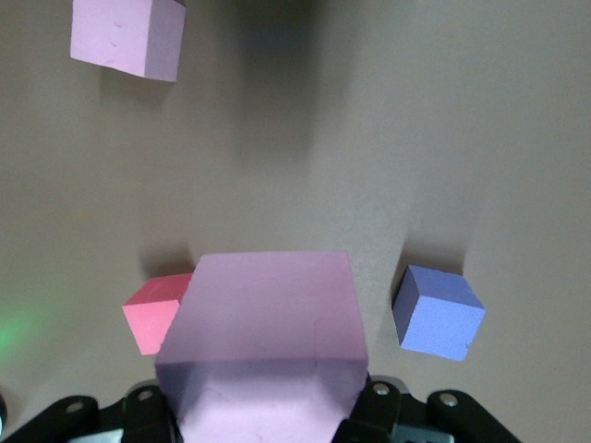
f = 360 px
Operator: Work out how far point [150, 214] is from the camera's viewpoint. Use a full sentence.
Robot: The distance from the camera to point [150, 214] is 373 mm.
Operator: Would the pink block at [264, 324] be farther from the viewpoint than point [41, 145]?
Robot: No
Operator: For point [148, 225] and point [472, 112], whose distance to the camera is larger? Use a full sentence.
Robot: Seen from the camera, of point [148, 225] and point [472, 112] the further one is point [148, 225].
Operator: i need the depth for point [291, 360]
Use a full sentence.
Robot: The camera's distance to point [291, 360] comes out to 110 mm.
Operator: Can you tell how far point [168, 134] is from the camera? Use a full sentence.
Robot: The photo places point [168, 134] at a depth of 341 mm.
